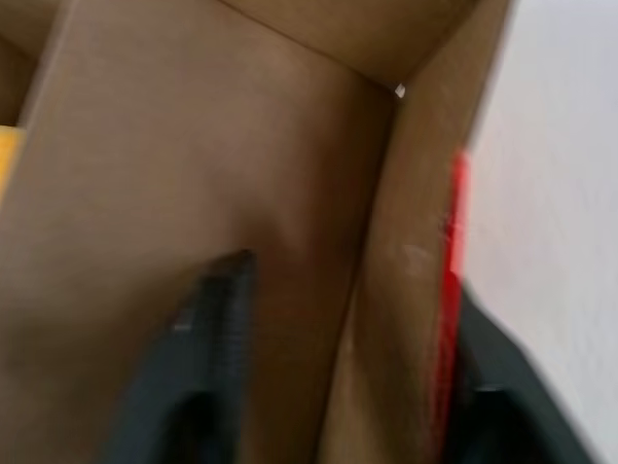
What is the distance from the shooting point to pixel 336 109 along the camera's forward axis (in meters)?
0.113

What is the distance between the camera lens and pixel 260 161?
0.343 feet

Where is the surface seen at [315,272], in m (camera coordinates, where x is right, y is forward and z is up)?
(0.002, 0.105, -0.010)

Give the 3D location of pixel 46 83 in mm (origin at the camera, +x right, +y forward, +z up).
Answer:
(-55, 83, 31)

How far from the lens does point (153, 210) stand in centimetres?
9.3

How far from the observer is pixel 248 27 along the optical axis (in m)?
0.105

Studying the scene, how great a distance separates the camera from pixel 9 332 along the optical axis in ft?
0.253

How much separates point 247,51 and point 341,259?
60 millimetres

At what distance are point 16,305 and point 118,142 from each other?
1.57 inches

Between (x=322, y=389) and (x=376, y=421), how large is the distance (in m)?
0.032

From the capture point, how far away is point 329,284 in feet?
0.348

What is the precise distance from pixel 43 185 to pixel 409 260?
0.075 meters

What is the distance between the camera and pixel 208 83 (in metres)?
0.100

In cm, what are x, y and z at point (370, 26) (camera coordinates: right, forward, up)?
(1.5, 9.8, 5.0)

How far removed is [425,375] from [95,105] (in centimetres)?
8.6

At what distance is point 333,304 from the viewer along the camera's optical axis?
10.5 centimetres

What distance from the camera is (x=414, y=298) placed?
2.55 inches

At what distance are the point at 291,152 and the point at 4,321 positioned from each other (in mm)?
74
